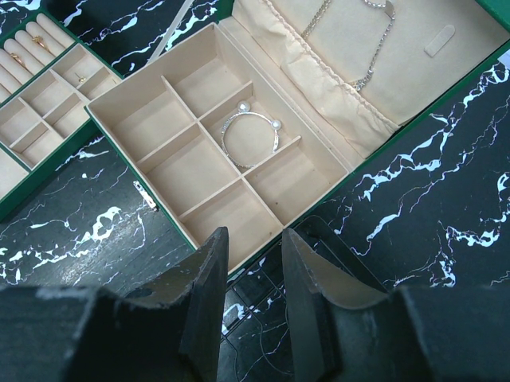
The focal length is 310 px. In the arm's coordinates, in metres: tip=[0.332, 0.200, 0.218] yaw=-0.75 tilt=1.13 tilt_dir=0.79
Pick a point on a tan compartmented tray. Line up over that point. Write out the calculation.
Tan compartmented tray: at (43, 115)
Spot straight below the gripper: (247, 254)
Gap right in the picture ≈ -0.240 m
Gap up in the picture ≈ 0.166 m
Picture right, in the arm's axes = (cos(yaw), sin(yaw)) = (cos(-0.75), sin(-0.75)) = (0.732, -0.682)
Picture up, in the arm's axes = (-sin(yaw), cos(yaw)) = (0.682, 0.732)
Move = gap right × picture right + gap up × picture up = -0.240 × (0.732, -0.682) + 0.166 × (0.682, 0.732) = (-0.062, 0.285) m
New position = tip + move = (0.332, 0.200) + (-0.062, 0.285) = (0.270, 0.485) m
Distance to move = √((-0.062)² + 0.285²) = 0.292 m
Lined up before the move (within 0.02 m)? 0.292 ≥ 0.02, so no
